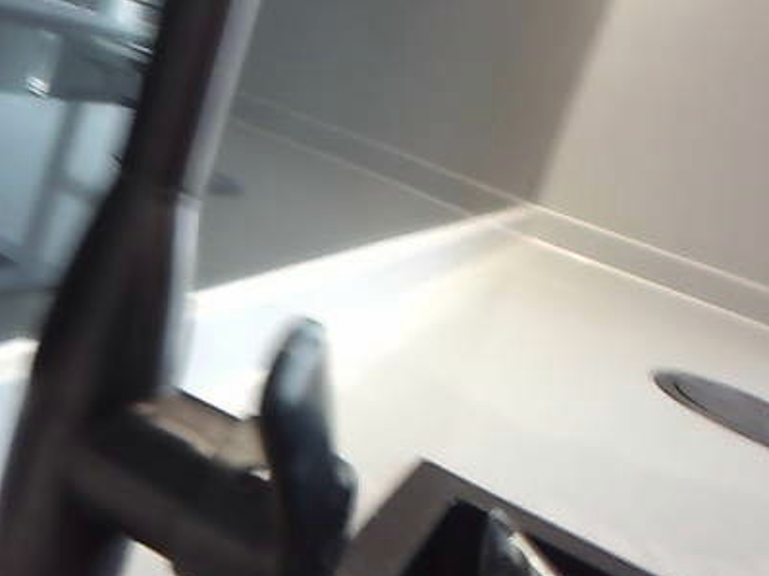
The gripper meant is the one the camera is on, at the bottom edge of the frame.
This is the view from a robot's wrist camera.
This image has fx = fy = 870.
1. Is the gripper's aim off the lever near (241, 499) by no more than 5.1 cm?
No.
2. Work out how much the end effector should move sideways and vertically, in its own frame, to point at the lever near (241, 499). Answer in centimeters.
Right by 0.4 cm; down by 7.9 cm.
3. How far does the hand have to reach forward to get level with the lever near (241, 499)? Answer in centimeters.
7.9 cm.
